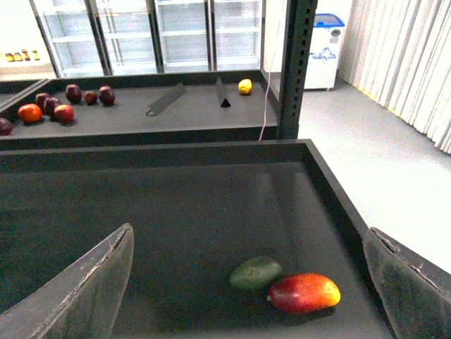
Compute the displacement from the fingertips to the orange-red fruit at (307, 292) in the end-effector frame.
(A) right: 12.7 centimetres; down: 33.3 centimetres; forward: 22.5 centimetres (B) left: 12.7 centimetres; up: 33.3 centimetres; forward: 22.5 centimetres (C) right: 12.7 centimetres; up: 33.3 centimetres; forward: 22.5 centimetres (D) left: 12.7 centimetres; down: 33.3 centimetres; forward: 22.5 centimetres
(A) right: 12.7 centimetres; down: 33.3 centimetres; forward: 22.5 centimetres
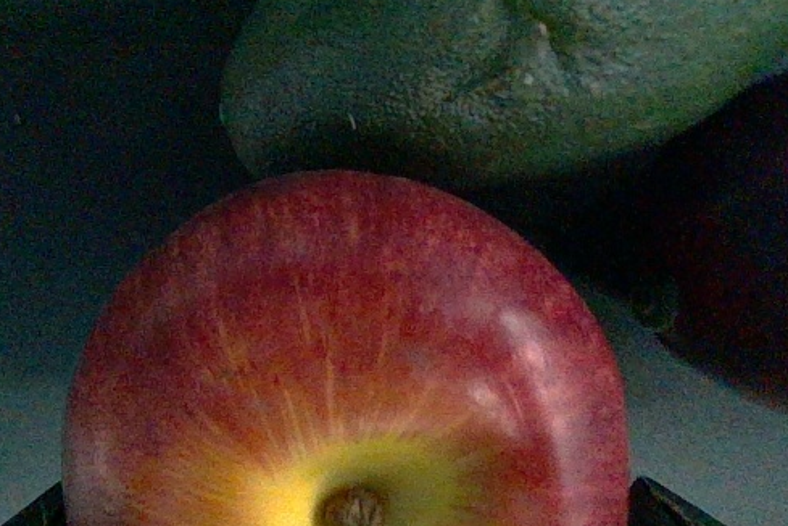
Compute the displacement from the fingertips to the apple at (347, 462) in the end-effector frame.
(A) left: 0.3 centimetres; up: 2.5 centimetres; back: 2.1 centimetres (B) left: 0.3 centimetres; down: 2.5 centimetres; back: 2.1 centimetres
(A) left: 0.3 centimetres; up: 2.5 centimetres; back: 2.1 centimetres
